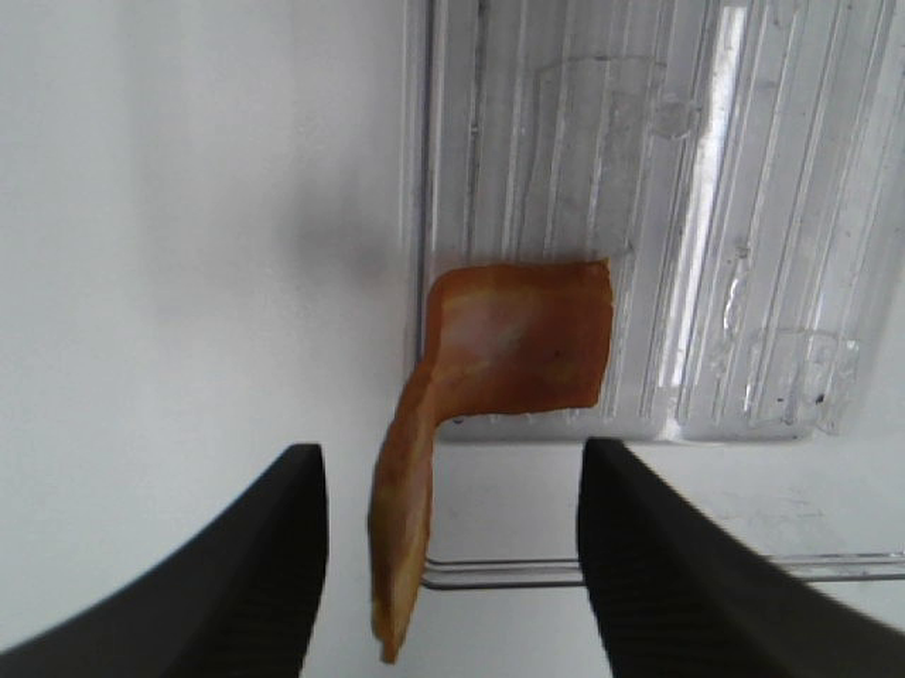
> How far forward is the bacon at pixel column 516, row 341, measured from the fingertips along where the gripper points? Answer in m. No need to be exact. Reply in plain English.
Along where the gripper points, the separation between its tips and the bacon at pixel column 516, row 341 is 0.07 m.
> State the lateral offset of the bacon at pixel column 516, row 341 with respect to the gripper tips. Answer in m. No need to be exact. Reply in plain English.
The off-center distance of the bacon at pixel column 516, row 341 from the gripper centerline is 0.02 m right.
